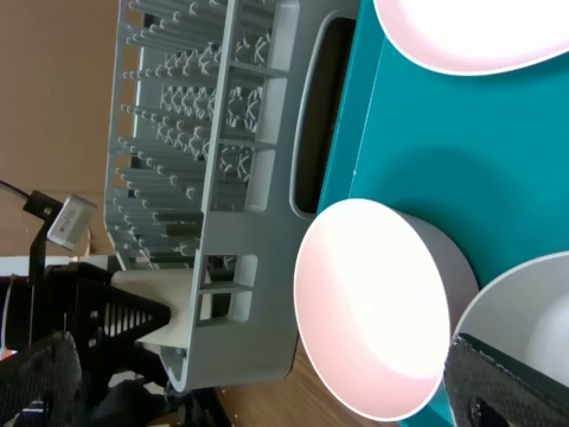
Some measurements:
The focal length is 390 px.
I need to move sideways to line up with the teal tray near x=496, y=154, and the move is 0.122 meters to the right.
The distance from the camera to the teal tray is 0.199 meters.
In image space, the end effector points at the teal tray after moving up.
